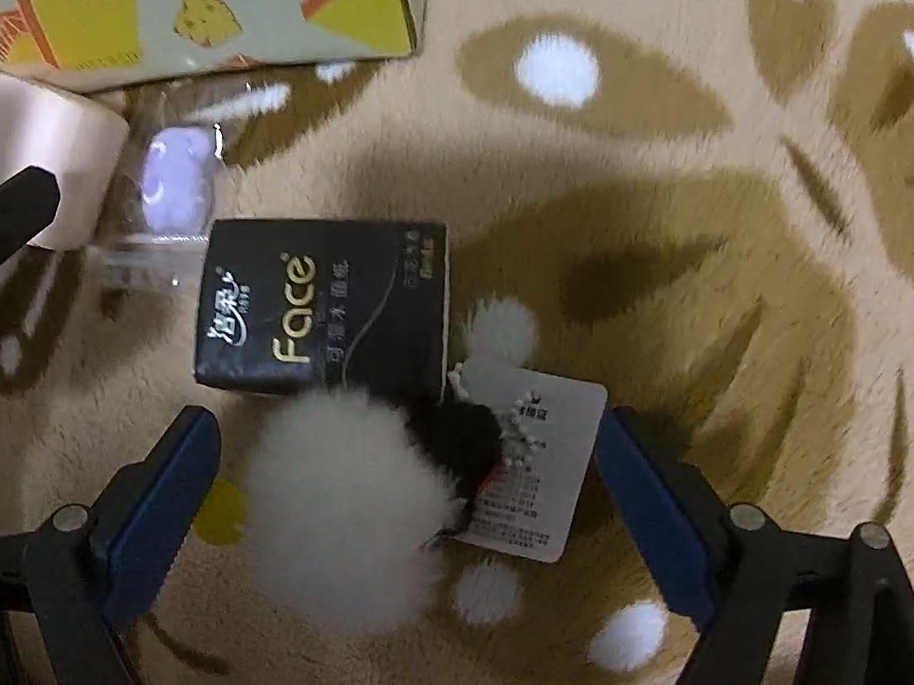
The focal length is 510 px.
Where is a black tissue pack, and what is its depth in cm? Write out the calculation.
Location: (321, 303)
Endpoints: (319, 385), (324, 219)
Apparent span = √((324 - 319)² + (385 - 219)²) = 166 px
Actual span ≈ 4.1 cm
Distance = focal length · actual span / apparent span = 510 · 4.1 / 166 = 12.6 cm
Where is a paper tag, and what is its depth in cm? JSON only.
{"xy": [535, 468], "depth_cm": 12.6}
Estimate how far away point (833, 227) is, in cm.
12.2
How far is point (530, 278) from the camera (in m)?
0.138
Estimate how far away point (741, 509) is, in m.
0.067
